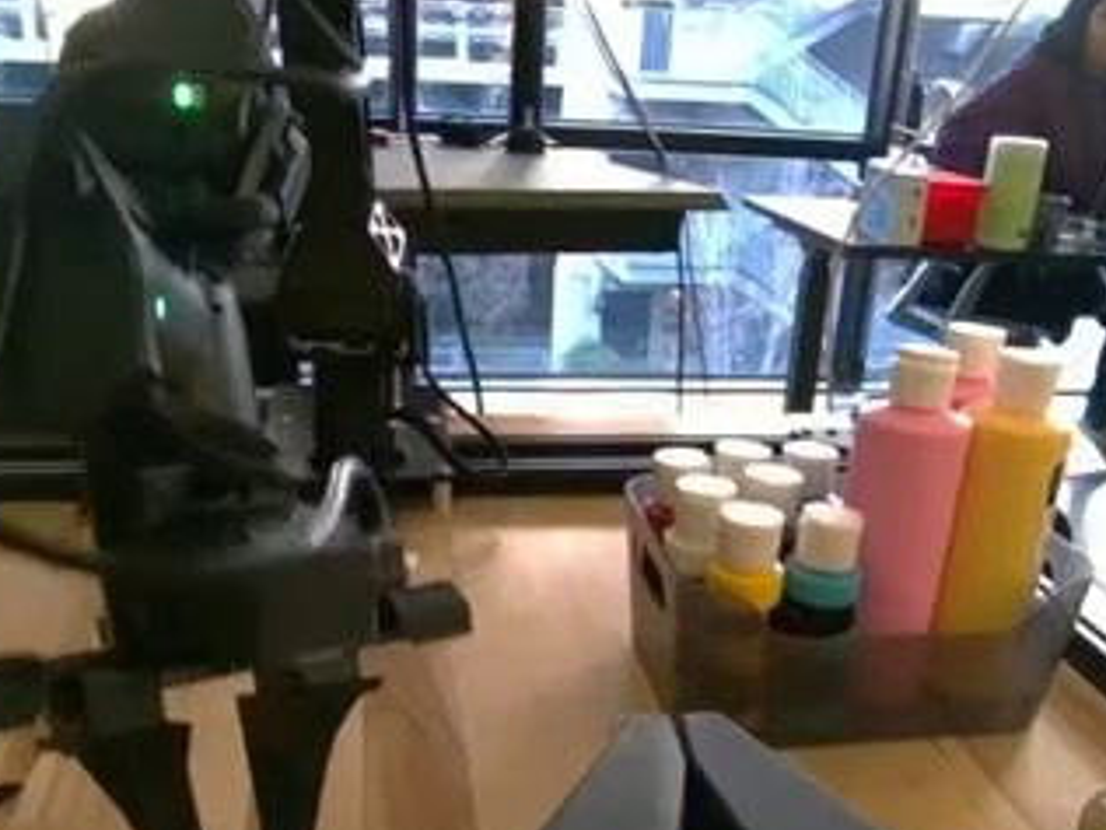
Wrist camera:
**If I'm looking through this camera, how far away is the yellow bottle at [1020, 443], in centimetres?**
49.1 centimetres

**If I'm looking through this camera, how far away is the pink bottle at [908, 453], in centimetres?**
48.5 centimetres

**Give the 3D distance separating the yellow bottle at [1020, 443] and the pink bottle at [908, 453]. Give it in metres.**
0.051 metres

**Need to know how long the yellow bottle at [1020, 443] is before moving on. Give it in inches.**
5.0 inches

